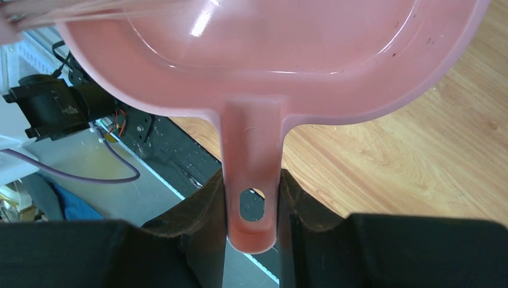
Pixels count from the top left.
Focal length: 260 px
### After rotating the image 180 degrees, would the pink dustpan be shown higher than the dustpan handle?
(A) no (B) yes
A

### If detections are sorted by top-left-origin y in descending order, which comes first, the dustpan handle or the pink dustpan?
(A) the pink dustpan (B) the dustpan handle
B

